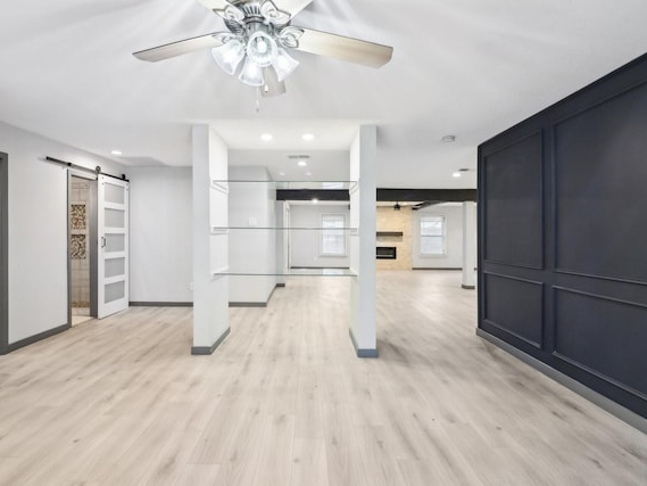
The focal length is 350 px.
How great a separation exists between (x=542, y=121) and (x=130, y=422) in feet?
13.1

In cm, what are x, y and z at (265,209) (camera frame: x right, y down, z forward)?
(-96, -54, 568)

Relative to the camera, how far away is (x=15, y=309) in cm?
352

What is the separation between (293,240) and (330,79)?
9.96m

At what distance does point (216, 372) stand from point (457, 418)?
1952 millimetres

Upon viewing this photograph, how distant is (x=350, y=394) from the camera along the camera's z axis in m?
2.66

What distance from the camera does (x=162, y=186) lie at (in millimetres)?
5566

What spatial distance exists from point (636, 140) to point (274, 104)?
2.52 meters

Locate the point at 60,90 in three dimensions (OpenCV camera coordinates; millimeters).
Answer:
(-1988, -1152, 2565)

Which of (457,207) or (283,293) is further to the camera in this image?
(457,207)

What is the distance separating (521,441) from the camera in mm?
2088

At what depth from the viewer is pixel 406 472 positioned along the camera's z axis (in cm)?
179

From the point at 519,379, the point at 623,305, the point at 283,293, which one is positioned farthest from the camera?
the point at 283,293

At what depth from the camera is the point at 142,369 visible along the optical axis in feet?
10.1

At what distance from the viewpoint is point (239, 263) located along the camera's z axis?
5.66 metres

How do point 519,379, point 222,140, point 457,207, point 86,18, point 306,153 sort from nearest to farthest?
point 86,18 → point 519,379 → point 222,140 → point 306,153 → point 457,207

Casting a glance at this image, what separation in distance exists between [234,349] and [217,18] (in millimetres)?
2971

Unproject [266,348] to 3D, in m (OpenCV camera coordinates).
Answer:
(-0.61, 1.13, 3.69)

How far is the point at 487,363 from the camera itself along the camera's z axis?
336 cm

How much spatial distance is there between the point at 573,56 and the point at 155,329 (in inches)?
189

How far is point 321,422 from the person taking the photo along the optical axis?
2243mm

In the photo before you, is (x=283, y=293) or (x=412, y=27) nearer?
(x=412, y=27)

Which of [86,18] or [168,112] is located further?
[168,112]
